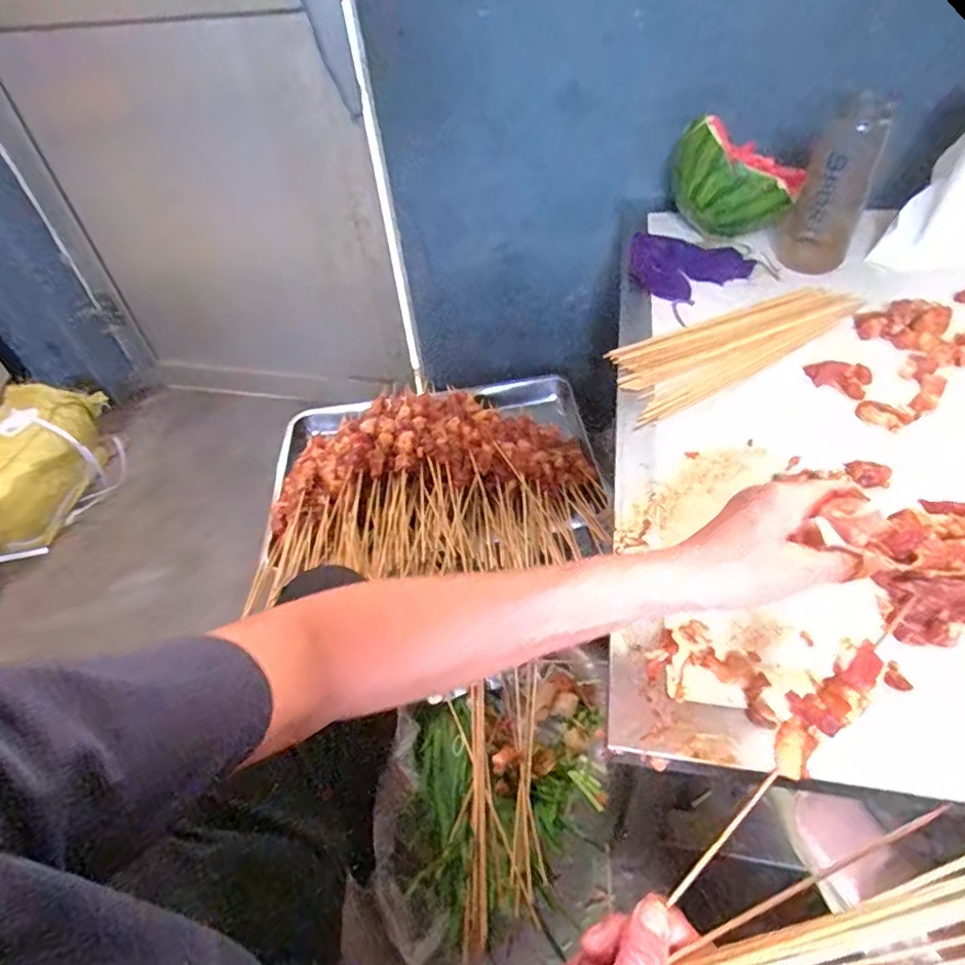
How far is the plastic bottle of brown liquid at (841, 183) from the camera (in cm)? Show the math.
Edge pixels: (877, 96), (797, 273)
Physical span ≈ 23.3 cm
Span in the image = √((877 − 797)² + (273 − 96)²) = 194 px
Focal length ≈ 570 px
Distance = focal length × physical span ÷ span in the image = 570 × 23.3 ÷ 194 = 68.5 cm
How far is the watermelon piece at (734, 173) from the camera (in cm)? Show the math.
Edge pixels: (676, 143), (787, 211)
Physical span ≈ 17.2 cm
Span in the image = √((787 − 676)² + (211 − 143)²) = 130 px
Distance = focal length × physical span ÷ span in the image = 570 × 17.2 ÷ 130 = 75.4 cm
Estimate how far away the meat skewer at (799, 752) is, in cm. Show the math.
Edge pixels: (906, 613), (670, 895)
Physical span ≈ 19.4 cm
Span in the image = √((906 − 670)² + (895 − 613)²) = 368 px
Distance = focal length × physical span ÷ span in the image = 570 × 19.4 ÷ 368 = 30.0 cm
